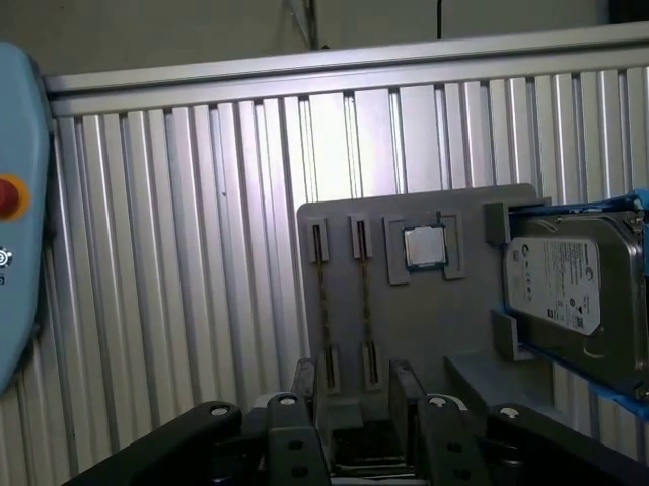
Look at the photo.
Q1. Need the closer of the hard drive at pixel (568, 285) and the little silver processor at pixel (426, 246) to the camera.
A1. The hard drive is in front.

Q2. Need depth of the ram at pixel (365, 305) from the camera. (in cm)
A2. 34.3 cm, roughly.

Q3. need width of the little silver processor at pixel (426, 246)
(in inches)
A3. 1.4 in or so.

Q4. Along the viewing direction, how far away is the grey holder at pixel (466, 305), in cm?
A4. I'd estimate 34.5 cm.

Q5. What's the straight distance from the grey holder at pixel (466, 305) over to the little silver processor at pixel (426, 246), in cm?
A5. Roughly 6.5 cm in a straight line.

